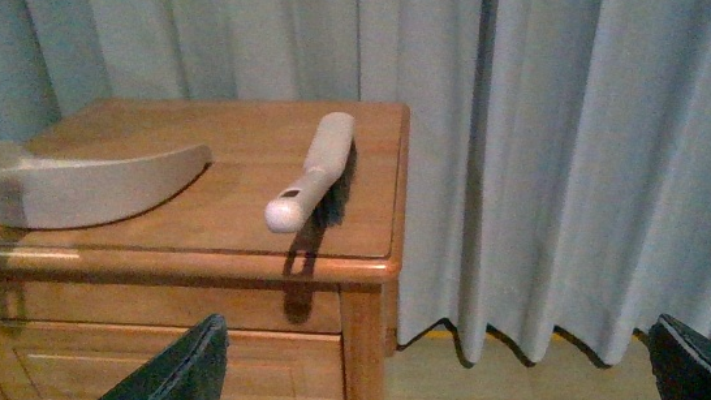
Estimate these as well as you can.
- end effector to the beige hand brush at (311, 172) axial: 0.285 metres
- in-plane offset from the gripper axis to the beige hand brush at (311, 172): 0.069 metres to the left, 0.100 metres down
